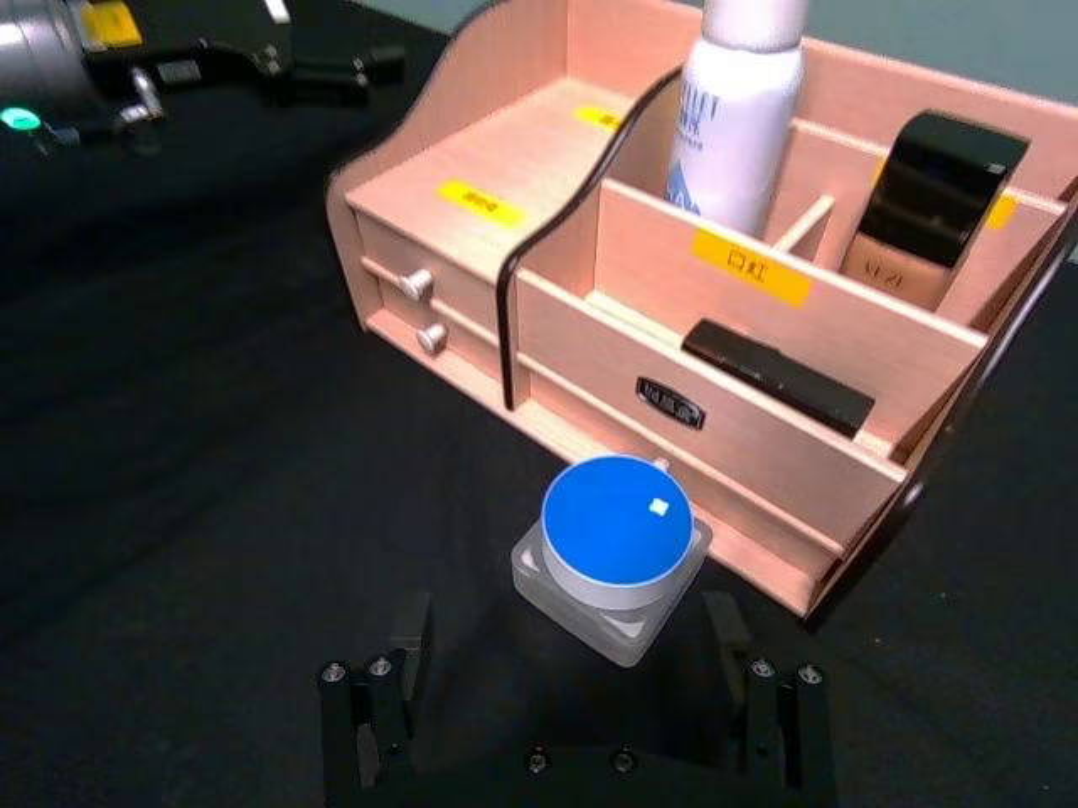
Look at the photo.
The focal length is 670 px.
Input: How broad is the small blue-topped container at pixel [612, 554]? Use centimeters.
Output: Roughly 6.1 cm
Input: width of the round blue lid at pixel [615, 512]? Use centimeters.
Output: Roughly 5.2 cm
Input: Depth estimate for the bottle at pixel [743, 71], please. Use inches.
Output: Roughly 9.0 in
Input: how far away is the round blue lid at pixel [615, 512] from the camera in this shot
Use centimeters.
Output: Roughly 23.6 cm
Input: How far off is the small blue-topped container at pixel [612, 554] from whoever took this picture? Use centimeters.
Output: Roughly 22.6 cm
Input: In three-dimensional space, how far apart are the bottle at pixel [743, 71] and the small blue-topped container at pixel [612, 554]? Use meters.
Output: Roughly 0.174 m
